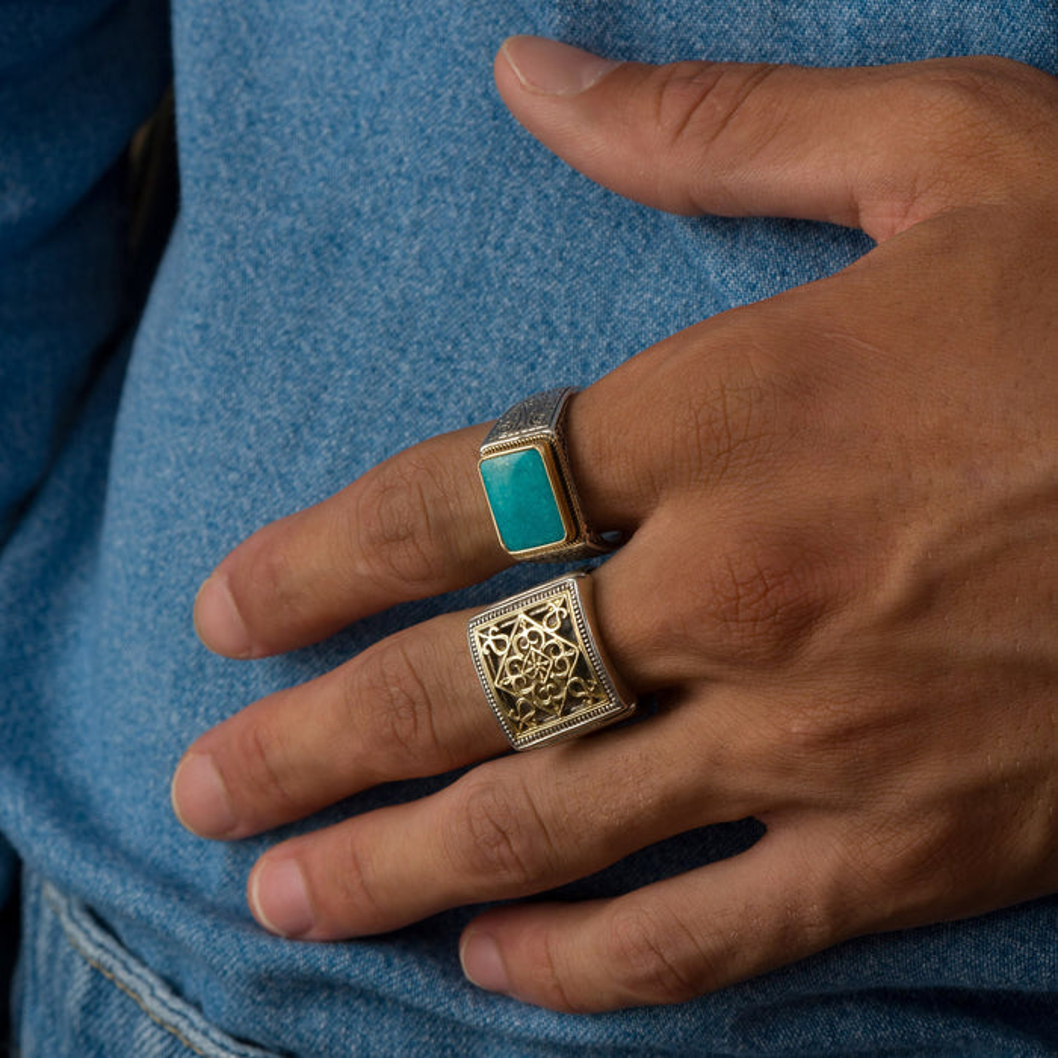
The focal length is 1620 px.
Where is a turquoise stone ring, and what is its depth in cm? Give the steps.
Position in the image: (535, 484)
Endpoints: (520, 402), (550, 561)
Apparent size = √((550 − 520)² + (561 − 402)²) = 162 px
Physical size ≈ 2.4 cm
Depth = focal length × physical size ÷ apparent size = 1620 × 2.4 ÷ 162 = 24.0 cm
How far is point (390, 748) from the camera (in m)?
0.255
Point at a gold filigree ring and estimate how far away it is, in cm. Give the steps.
Position in the image: (546, 664)
Endpoints: (519, 594), (573, 736)
Apparent size = √((573 − 519)² + (736 − 594)²) = 152 px
Physical size ≈ 2.2 cm
Depth = focal length × physical size ÷ apparent size = 1620 × 2.2 ÷ 152 = 23.4 cm
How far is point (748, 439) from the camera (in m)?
0.231
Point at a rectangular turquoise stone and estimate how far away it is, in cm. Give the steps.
Position in the image: (522, 499)
Endpoints: (504, 452), (540, 546)
Apparent size = √((540 − 504)² + (546 − 452)²) = 101 px
Physical size ≈ 1.5 cm
Depth = focal length × physical size ÷ apparent size = 1620 × 1.5 ÷ 101 = 24.1 cm
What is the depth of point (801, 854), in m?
0.237
